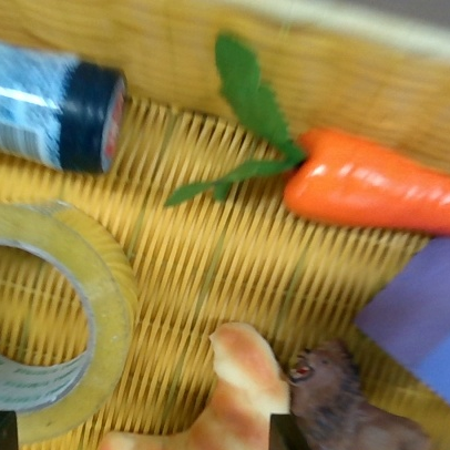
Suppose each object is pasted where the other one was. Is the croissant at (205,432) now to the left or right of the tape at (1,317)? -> left
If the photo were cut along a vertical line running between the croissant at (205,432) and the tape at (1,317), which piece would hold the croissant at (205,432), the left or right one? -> right
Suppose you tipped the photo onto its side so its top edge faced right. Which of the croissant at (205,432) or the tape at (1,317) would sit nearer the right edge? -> the tape
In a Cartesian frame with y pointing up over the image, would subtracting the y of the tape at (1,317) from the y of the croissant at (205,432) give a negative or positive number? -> negative
